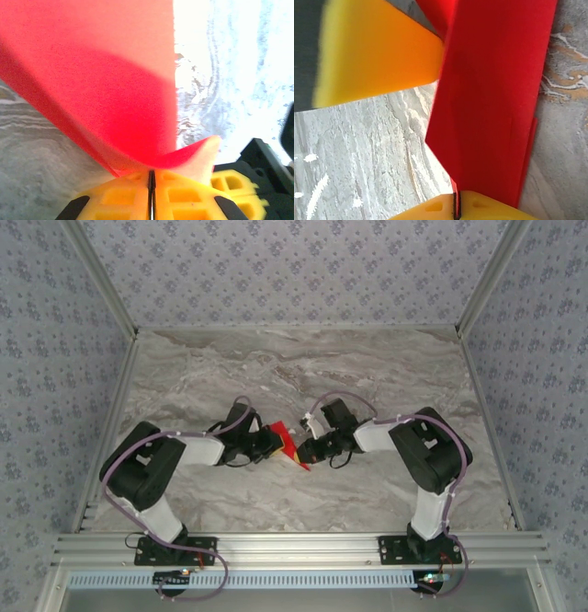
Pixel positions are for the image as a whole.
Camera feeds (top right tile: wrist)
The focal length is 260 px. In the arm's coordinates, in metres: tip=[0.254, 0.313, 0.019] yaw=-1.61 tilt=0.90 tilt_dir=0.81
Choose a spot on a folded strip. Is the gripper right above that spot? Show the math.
Folded strip: at (507, 66)
Spot straight below the gripper: (469, 202)
Offset right in the image ≈ 0.024 m
Offset up in the image ≈ 0.045 m
Image right, in the arm's axes = (cos(yaw), sin(yaw)) = (cos(-1.61), sin(-1.61)) = (-0.039, -0.999)
Image up, in the arm's axes = (-sin(yaw), cos(yaw)) = (0.999, -0.039)
Move = offset right · image right + offset up · image up = 0.024 · (-0.039, -0.999) + 0.045 · (0.999, -0.039) = (0.044, -0.026) m
New position = tip + move = (0.254, 0.313) + (0.044, -0.026) = (0.298, 0.287) m
Distance to move = √(0.044² + (-0.026)²) = 0.051 m
Lined up (within 0.02 m)? 0.051 ≥ 0.02, so no
